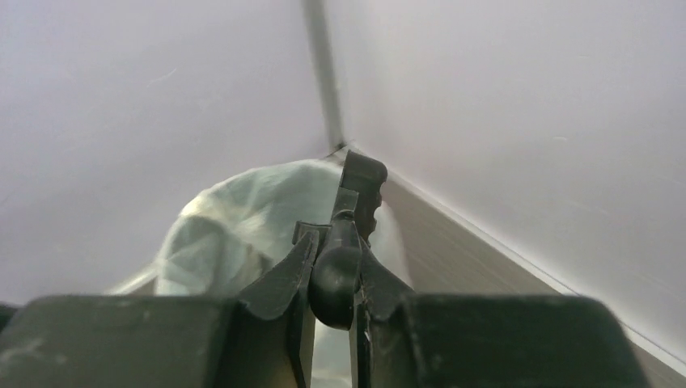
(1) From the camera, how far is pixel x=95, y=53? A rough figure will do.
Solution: 50 cm
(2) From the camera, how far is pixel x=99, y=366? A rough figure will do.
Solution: 3 cm
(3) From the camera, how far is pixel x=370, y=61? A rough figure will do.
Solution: 65 cm
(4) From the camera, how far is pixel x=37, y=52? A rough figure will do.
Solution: 46 cm
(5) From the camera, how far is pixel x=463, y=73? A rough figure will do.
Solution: 50 cm
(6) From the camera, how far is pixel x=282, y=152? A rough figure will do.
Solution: 81 cm
